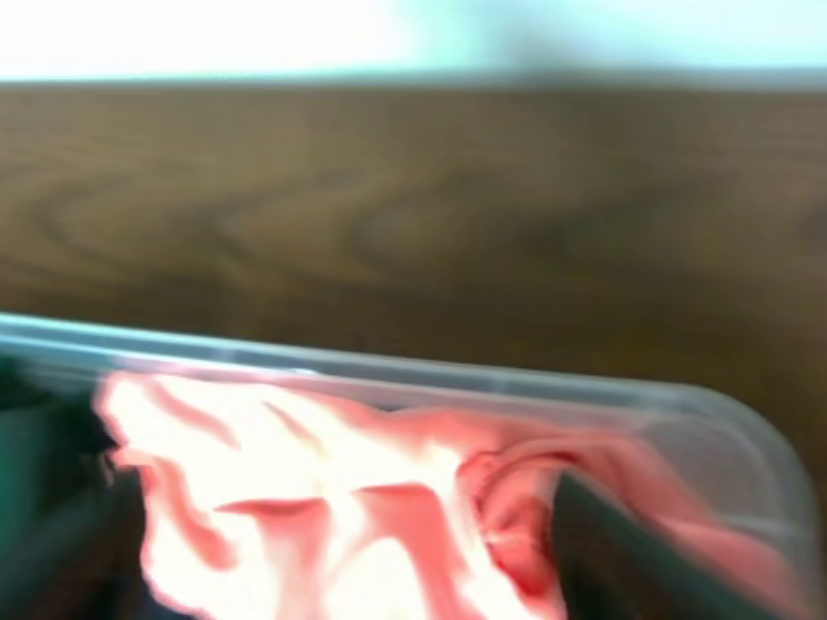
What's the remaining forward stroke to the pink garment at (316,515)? 0.055 m.
